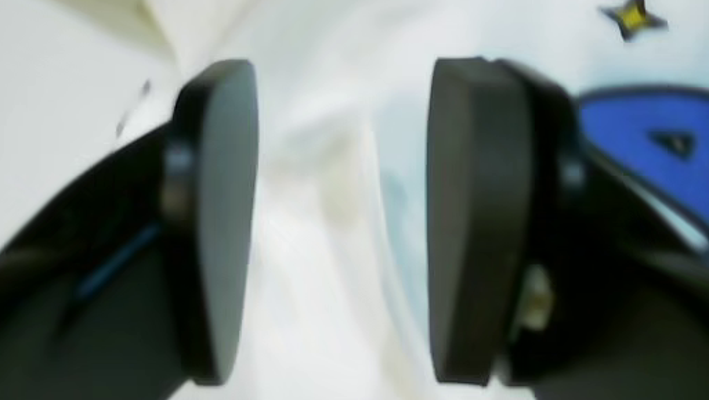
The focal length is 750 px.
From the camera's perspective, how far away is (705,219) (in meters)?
0.23

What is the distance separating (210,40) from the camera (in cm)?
26.2

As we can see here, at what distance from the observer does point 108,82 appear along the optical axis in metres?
0.26

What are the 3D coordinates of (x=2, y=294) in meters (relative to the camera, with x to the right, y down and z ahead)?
(-0.033, 0.009, 0.071)

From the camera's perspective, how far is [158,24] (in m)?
0.27

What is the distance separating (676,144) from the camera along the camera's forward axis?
238mm

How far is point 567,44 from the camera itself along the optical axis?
0.821ft

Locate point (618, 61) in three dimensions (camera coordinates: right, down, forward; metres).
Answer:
(0.089, -0.047, 0.247)

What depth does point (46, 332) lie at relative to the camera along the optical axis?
0.07 m

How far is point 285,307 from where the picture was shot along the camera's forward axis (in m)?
0.24

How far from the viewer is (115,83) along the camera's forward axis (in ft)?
0.86
